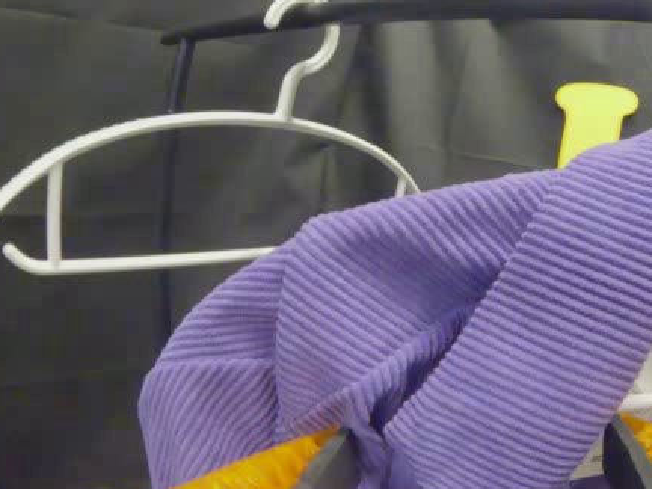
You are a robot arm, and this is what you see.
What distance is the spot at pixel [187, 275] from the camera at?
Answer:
41.0 inches.
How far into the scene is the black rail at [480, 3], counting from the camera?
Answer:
Close to 7.6 inches.
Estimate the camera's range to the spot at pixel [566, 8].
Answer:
Close to 6.5 inches.
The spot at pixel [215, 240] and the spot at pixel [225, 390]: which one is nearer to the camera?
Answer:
The spot at pixel [225, 390] is in front.
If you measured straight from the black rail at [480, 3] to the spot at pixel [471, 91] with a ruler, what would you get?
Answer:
It's about 33.7 inches.
